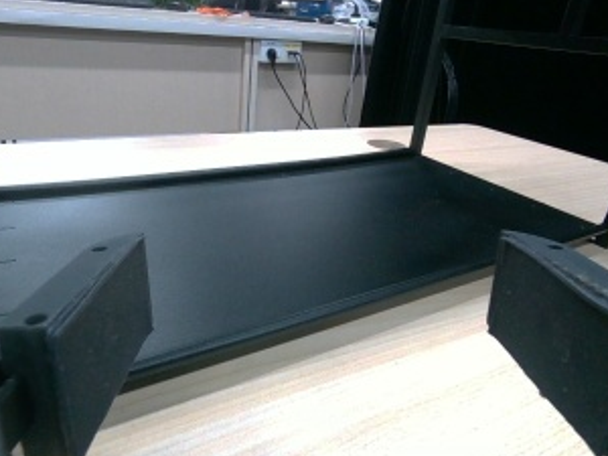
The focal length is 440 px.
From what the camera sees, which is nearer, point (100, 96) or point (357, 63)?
point (100, 96)

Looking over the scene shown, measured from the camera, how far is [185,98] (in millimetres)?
1397

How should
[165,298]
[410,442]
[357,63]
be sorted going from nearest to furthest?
[410,442]
[165,298]
[357,63]

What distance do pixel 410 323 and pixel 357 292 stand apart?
0.031 meters

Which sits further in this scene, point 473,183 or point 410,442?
point 473,183

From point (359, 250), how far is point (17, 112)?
130.4 centimetres

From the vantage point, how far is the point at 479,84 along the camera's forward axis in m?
1.297

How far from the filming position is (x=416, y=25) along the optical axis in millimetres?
1311

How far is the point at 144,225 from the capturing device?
0.252 metres

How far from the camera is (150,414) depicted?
15.5cm

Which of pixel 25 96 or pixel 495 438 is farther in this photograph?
pixel 25 96

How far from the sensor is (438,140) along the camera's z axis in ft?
1.767

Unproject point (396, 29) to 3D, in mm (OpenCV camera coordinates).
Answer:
(280, -605, 1343)

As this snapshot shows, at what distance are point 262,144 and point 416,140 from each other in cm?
15.0

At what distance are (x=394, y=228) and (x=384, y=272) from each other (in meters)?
0.055

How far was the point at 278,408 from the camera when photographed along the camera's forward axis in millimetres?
166

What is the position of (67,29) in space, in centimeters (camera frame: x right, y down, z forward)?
(-64.6, -54.4, 116.6)

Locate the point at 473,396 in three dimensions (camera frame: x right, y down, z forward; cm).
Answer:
(6.9, 6.9, 18.3)

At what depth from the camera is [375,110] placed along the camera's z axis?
1449mm

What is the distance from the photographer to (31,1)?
1.246m

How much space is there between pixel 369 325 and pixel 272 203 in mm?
116

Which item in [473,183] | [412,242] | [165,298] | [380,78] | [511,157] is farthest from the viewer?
[380,78]

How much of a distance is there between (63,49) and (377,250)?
1269 millimetres
